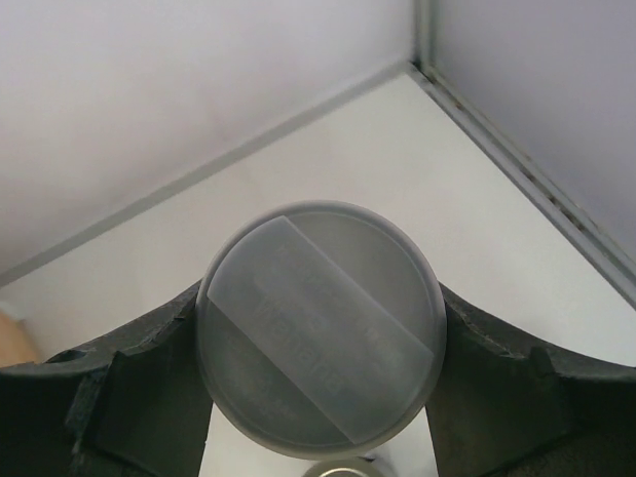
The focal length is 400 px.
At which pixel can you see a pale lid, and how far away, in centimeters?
(322, 328), 9.9 centimeters

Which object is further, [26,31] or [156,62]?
[156,62]

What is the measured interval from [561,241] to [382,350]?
0.408m

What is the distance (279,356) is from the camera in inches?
3.89

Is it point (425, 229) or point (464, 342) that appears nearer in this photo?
point (464, 342)

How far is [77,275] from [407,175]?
0.448 m

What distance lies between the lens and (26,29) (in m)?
0.365

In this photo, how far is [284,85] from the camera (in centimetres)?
53.8

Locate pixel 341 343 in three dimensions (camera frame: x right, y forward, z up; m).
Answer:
(0.006, 0.098, -0.026)

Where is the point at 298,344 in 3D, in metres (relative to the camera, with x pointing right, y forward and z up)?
(-0.005, 0.099, -0.026)

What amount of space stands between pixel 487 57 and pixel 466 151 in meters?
0.113

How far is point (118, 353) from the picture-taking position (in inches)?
2.88

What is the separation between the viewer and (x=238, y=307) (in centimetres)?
10.2

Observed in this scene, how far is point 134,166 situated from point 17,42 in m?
0.185

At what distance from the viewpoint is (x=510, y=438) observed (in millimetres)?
70

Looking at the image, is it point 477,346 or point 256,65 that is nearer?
point 477,346

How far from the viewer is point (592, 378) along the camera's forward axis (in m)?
0.050

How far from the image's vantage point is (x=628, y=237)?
0.417 m
